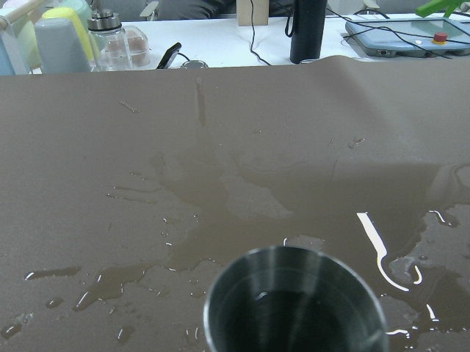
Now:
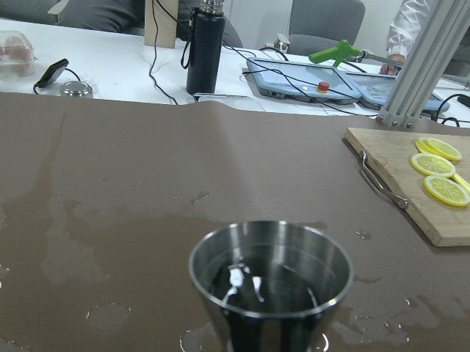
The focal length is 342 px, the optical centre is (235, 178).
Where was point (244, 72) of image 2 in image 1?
[344, 36]
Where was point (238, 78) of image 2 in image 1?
[339, 43]
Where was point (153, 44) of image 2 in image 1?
[249, 23]
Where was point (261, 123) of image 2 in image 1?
[395, 71]
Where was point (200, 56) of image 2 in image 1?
[305, 22]
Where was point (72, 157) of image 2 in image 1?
[221, 115]
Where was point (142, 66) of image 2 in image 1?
[242, 44]
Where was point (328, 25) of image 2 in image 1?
out of view
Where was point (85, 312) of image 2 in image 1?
[282, 241]
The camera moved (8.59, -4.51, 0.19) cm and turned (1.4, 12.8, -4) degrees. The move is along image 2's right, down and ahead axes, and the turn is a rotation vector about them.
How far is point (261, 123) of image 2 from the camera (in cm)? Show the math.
Match in image 1: (395, 71)
Lens distortion: small
With the camera's turn undone = (395, 71) rotated by (-1.4, -12.8, 4) degrees = (315, 96)
Shift in x = 315 - 261 = 54 px
Pixels from centre = 315 - 235 = 80 px
Depth = (focal length · move right - pixels from centre · move ahead) / shift = (342 · 8.59 - 80 · 0.19) / 54 = (2937.78 - 15.2) / 54 = 2922.58 / 54 = 54.1 cm
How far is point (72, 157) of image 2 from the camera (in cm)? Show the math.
Match in image 1: (221, 115)
Lens distortion: small
With the camera's turn undone = (221, 115) rotated by (-1.4, -12.8, 4) degrees = (147, 118)
Shift in x = 147 - 72 = 75 px
Pixels from centre = 147 - 235 = -88 px
Depth = (focal length · move right - pixels from centre · move ahead) / shift = (342 · 8.59 - (-88) · 0.19) / 75 = (2937.78 - (-16.72)) / 75 = 2954.5 / 75 = 39.4 cm
